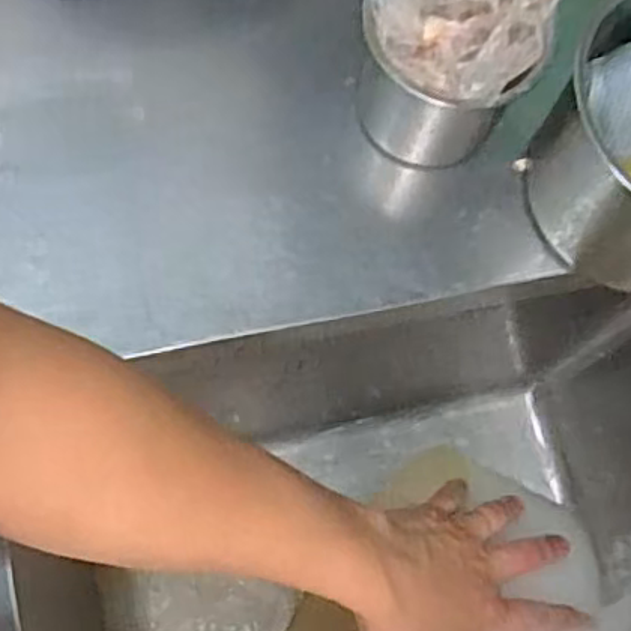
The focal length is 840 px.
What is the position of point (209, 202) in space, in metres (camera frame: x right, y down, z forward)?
(-0.075, -0.077, 0.595)

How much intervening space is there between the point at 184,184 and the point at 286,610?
0.45 meters

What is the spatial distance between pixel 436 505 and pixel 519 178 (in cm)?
23.9

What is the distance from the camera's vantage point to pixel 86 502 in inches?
12.34

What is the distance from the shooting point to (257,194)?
60.1 centimetres

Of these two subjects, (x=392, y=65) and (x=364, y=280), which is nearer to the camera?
(x=392, y=65)

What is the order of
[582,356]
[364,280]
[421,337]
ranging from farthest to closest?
[421,337]
[582,356]
[364,280]

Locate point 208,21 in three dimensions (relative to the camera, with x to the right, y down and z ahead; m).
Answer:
(-0.080, -0.211, 0.641)

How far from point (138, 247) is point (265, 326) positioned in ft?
0.34

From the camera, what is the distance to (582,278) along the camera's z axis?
1.933ft

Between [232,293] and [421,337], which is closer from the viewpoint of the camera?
[232,293]

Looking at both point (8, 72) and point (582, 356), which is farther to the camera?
point (582, 356)

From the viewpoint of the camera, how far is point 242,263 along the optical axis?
1.879 feet

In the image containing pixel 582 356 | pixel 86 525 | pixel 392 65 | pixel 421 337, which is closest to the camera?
pixel 86 525

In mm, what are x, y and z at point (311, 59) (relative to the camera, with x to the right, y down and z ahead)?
(-5, -179, 628)

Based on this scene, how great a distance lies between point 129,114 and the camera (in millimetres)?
609

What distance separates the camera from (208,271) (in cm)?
56.7

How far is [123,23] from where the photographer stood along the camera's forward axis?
2.086 ft

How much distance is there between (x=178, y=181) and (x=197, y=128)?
0.04m

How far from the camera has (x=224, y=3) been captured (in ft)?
2.12

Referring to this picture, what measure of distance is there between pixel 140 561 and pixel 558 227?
1.162 feet

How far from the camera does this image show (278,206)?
1.957 feet

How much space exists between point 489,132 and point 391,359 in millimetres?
383
